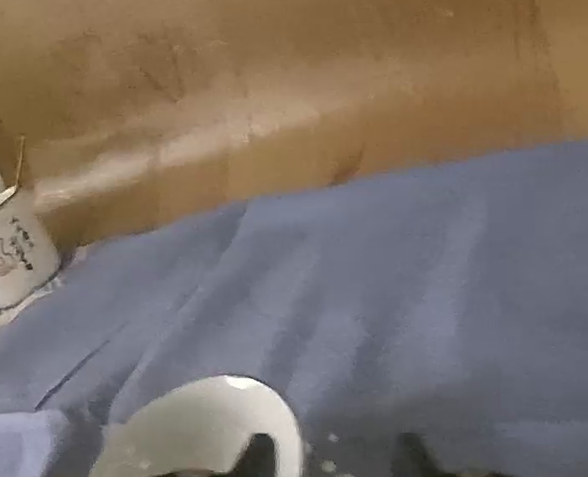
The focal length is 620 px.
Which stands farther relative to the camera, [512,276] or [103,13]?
[103,13]

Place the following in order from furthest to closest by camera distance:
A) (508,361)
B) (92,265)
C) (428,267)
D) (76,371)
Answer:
(92,265) > (76,371) > (428,267) > (508,361)

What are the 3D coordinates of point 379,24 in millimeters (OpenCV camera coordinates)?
(55, -145, 399)

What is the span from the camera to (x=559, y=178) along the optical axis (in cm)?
30.2

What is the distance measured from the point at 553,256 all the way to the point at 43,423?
0.27 metres

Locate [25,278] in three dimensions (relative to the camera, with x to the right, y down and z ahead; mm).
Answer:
(-232, 29, 498)

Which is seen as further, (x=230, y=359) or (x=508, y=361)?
(x=230, y=359)

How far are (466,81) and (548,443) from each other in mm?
279

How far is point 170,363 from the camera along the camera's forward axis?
30.7 cm

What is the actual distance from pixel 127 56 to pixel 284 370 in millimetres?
333

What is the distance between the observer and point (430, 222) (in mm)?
316

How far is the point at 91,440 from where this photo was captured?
28.0 centimetres

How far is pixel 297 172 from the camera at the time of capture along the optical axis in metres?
0.45

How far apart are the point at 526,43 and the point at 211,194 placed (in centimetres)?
26.5

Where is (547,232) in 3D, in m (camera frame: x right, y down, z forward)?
(0.116, -0.005, 0.268)

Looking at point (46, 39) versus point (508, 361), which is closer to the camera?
point (508, 361)

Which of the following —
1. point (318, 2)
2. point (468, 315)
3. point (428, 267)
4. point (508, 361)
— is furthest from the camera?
point (318, 2)

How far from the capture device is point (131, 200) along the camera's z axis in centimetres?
54.1

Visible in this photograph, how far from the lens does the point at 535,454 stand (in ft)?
0.56

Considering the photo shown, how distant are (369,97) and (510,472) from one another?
308 mm

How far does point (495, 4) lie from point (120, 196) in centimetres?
35.7

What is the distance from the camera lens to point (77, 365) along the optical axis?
0.35m

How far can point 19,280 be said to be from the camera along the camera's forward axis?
1.628 ft
